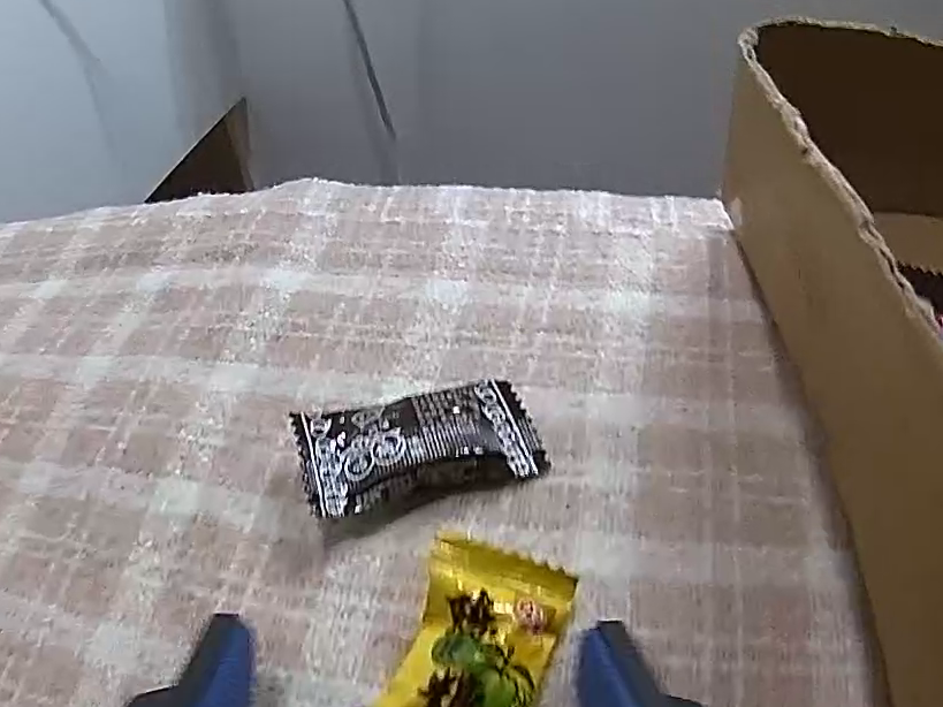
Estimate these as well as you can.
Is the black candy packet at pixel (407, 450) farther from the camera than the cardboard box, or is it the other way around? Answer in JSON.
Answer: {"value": "cardboard box"}
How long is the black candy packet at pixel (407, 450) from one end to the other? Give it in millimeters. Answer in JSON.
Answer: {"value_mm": 50}
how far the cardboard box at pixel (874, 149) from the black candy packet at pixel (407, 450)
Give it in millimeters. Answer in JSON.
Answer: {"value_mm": 169}
